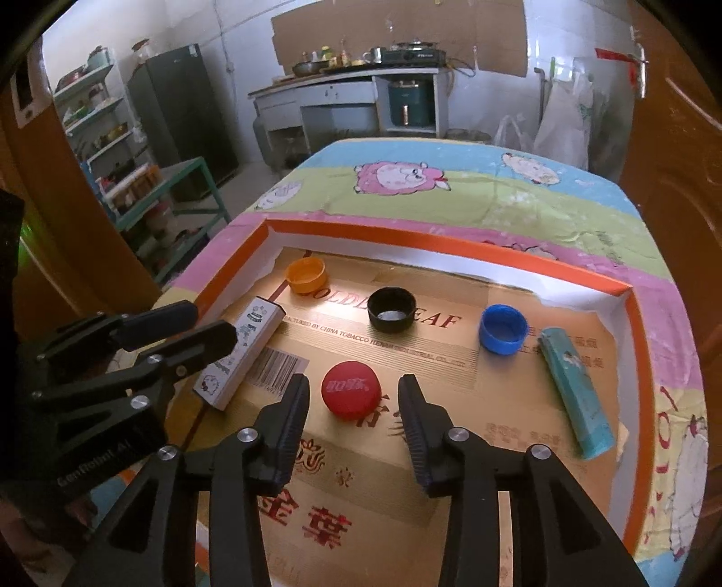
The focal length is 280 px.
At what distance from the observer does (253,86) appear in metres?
1.708

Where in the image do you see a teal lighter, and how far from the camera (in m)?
(576, 390), 0.108 m

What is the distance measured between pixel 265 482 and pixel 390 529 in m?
0.077

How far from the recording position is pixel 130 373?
0.078 m

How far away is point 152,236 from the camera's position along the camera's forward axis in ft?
5.252

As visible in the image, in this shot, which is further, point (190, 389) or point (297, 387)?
point (190, 389)

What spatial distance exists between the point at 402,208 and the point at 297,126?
167.1 cm

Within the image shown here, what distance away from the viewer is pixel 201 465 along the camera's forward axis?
0.211 feet

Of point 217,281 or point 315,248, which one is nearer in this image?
point 217,281

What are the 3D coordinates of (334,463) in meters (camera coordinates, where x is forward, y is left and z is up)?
(0.124, 0.011, -0.077)

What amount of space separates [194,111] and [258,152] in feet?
2.604

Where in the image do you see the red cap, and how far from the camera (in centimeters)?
[350,390], 13.2 centimeters

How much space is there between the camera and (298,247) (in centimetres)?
23.4

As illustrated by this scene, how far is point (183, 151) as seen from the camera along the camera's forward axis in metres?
1.750

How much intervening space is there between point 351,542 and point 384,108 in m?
1.692

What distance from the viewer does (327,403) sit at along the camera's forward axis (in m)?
0.135

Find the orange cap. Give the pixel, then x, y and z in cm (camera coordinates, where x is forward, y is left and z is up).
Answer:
(305, 274), at (20.6, 3.8, 2.6)

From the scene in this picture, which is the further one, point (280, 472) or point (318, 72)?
point (318, 72)

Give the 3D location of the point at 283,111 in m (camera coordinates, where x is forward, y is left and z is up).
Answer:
(1.402, 0.461, 1.256)

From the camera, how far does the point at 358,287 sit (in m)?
0.196
